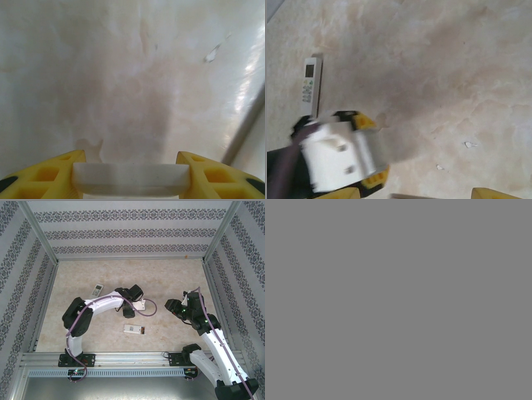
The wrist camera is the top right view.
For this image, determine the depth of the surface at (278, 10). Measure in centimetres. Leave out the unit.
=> 76.3
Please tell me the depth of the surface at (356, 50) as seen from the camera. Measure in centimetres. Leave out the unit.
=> 46.6
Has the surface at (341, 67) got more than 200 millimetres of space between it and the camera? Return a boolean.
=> True
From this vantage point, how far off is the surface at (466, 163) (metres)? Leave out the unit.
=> 0.293
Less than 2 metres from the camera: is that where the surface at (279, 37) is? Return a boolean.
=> True
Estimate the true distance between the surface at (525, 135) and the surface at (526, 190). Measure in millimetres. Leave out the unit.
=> 53
